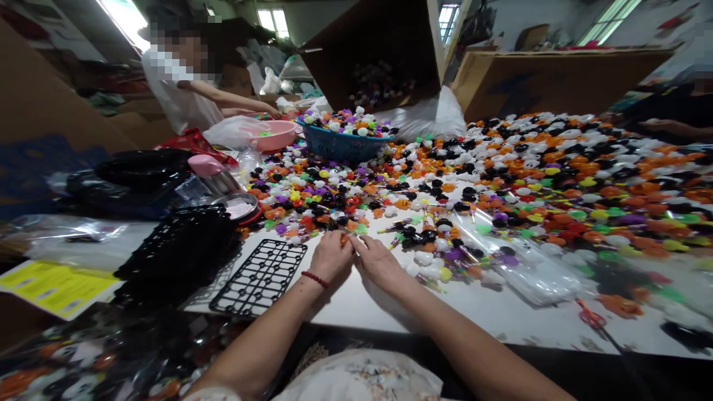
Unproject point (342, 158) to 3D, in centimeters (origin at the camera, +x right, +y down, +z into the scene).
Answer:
(-3.4, -20.7, 63.8)

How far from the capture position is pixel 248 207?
0.55 m

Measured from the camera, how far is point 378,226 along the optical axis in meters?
0.53

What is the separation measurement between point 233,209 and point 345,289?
0.44m

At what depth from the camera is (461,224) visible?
507 millimetres

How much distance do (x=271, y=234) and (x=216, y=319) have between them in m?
0.47

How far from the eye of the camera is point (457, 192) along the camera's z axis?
64.5 cm

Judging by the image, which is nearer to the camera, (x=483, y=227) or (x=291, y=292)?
(x=291, y=292)

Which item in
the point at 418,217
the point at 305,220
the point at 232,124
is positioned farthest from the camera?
the point at 232,124

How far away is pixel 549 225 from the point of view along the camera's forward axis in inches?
18.99

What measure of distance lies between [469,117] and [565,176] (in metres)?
0.67

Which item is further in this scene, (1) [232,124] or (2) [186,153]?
(1) [232,124]

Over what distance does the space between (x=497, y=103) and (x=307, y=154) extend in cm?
101.9

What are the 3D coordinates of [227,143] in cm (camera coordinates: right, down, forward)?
(-53.8, -33.6, 77.1)

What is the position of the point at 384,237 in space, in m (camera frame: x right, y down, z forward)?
(0.092, 0.133, 0.493)

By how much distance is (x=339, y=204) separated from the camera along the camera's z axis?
0.51 m

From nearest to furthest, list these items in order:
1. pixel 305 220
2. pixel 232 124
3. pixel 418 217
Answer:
pixel 305 220 → pixel 418 217 → pixel 232 124

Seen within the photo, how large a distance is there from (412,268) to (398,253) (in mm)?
58

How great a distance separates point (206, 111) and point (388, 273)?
1.45 m

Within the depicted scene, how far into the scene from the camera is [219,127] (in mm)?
749

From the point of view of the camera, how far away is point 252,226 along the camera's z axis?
0.50 m

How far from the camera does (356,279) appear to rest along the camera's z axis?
1.296 feet

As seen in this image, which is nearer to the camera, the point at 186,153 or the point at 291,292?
the point at 291,292
